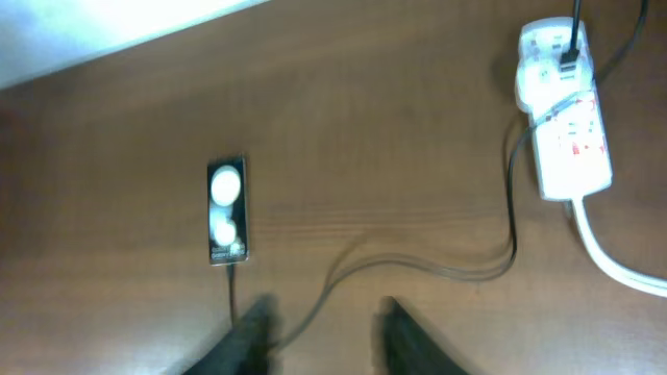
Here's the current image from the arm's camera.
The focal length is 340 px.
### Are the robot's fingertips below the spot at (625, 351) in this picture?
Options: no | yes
no

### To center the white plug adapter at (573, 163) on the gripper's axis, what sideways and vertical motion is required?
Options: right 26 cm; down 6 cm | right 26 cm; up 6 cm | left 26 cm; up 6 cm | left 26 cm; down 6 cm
right 26 cm; down 6 cm

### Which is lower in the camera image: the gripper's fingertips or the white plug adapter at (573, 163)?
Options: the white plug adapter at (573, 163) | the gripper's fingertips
the gripper's fingertips

